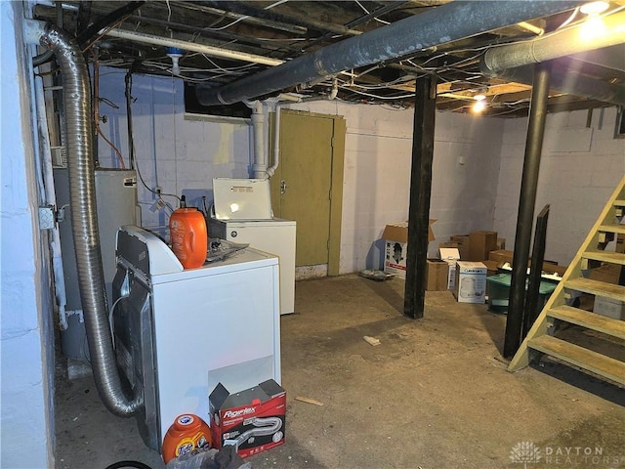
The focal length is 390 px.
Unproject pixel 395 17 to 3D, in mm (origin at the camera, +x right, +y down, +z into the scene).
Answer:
(476, -1238, 2227)

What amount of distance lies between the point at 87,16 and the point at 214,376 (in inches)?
76.1

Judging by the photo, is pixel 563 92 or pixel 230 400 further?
pixel 563 92

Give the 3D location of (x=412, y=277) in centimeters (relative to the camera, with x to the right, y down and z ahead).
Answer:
(90, 38, 350)

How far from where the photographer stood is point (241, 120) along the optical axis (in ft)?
12.7

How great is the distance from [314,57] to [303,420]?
6.64ft

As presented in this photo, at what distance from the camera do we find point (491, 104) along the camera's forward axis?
4.39m

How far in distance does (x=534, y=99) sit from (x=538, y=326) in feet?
4.96

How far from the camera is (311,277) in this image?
4660 millimetres

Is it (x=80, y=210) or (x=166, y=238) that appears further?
(x=166, y=238)

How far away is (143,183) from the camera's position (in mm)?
3467

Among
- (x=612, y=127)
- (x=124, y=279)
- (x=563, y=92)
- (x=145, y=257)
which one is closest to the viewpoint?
(x=145, y=257)

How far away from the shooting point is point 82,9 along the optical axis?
1.96 m

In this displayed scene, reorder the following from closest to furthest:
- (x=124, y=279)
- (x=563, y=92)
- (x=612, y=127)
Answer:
(x=124, y=279), (x=563, y=92), (x=612, y=127)

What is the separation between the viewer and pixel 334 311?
3.68 m

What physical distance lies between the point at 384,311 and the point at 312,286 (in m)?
0.96

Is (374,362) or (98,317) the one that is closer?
(98,317)

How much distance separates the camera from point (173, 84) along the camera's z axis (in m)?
3.51

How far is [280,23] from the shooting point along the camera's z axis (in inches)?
87.0

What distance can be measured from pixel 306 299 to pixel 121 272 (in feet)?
7.30

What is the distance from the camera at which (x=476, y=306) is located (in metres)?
3.94

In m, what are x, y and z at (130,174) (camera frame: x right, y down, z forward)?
(-1.18, -0.39, 2.54)

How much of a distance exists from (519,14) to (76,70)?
1.72 m
